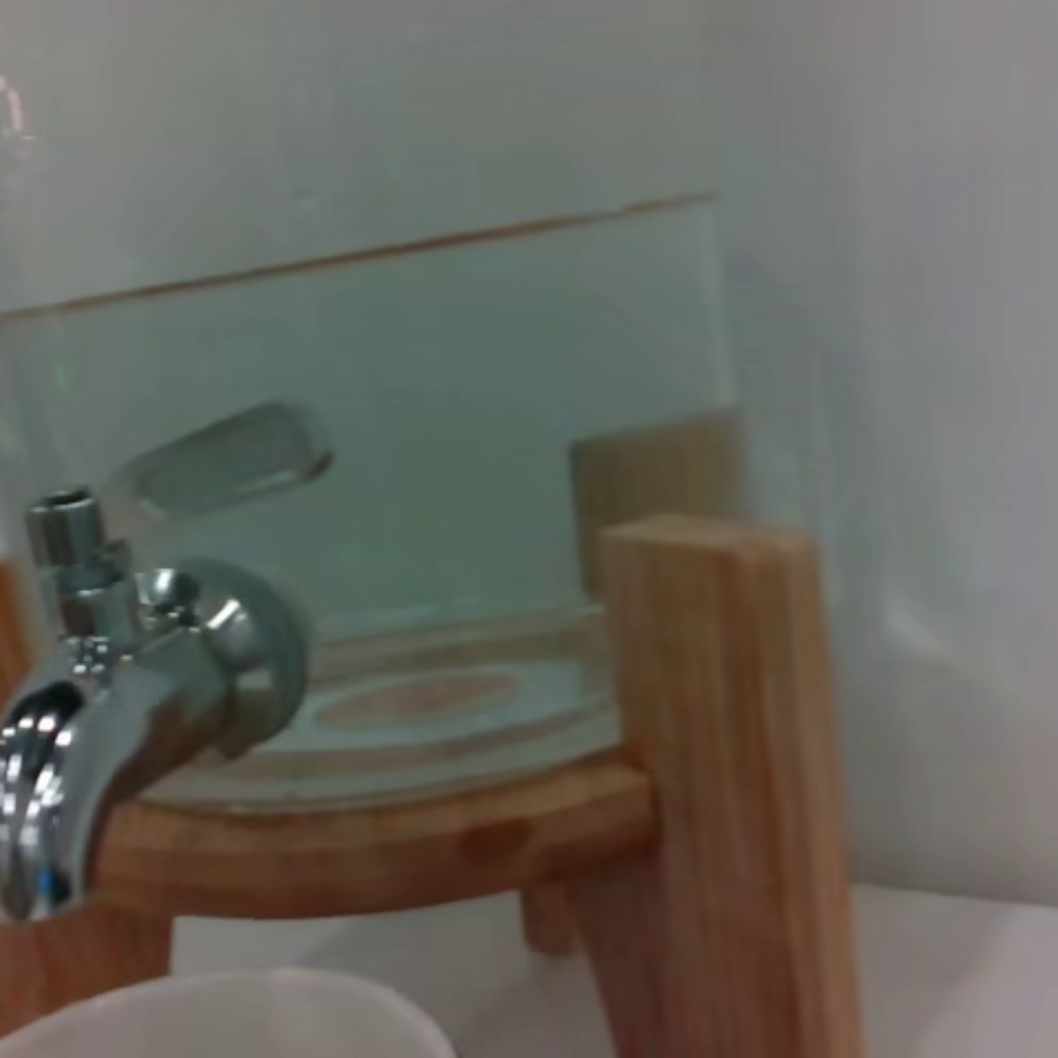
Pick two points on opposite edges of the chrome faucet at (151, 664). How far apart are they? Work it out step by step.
True size ≈ 4.2 cm
Edge pixels: (50, 648), (305, 689)
Size in pixels = √((305 - 50)² + (689 - 648)²) = 258 px
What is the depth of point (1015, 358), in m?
0.323
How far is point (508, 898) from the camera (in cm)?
40.3
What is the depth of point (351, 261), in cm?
21.7
